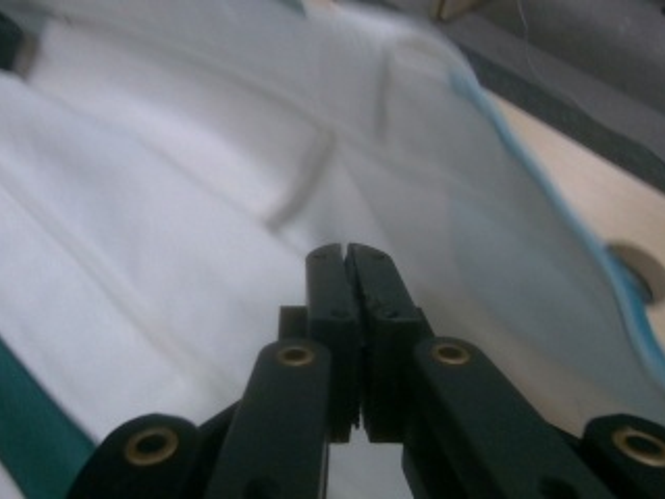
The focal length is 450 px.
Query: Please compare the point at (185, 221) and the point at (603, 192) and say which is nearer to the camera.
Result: the point at (185, 221)
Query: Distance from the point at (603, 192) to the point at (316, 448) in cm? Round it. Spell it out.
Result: thirty-five centimetres
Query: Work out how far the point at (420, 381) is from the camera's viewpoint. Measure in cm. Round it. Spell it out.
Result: seven centimetres
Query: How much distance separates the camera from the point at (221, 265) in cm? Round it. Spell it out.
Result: twenty-two centimetres
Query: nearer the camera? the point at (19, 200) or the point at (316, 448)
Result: the point at (316, 448)
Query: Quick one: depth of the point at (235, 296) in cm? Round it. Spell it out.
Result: twenty-one centimetres
